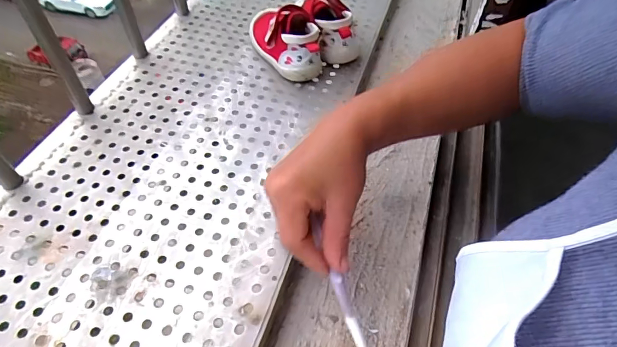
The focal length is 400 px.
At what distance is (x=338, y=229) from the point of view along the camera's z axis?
0.981 feet

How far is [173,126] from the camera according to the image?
0.450 m

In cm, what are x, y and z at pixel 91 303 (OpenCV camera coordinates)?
(-17.6, 10.6, 31.9)

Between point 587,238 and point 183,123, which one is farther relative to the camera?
point 183,123

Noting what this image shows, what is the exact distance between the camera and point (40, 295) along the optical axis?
0.323 m

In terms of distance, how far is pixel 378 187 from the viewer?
42.8 centimetres

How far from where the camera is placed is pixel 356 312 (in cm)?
34.0

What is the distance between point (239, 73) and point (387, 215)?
0.866ft

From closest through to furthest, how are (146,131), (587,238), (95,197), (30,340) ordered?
(587,238)
(30,340)
(95,197)
(146,131)

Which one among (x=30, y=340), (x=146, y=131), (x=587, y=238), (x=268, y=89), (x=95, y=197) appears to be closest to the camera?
(x=587, y=238)

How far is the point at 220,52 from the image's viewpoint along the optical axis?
1.790 ft

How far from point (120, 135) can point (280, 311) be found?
26.4 cm

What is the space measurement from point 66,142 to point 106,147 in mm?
46

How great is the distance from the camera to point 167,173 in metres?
0.406

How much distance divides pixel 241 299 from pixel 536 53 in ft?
1.012

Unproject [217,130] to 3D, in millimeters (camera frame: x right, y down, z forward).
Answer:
(-101, -47, 445)

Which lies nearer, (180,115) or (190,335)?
(190,335)

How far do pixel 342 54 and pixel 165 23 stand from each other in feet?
0.886

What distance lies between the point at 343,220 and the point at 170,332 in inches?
6.31

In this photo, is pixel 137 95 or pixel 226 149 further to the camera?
pixel 137 95

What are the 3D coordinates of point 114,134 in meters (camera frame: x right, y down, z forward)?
(-0.215, -0.043, 0.441)

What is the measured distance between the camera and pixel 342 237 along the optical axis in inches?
11.85

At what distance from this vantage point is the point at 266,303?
12.57 inches
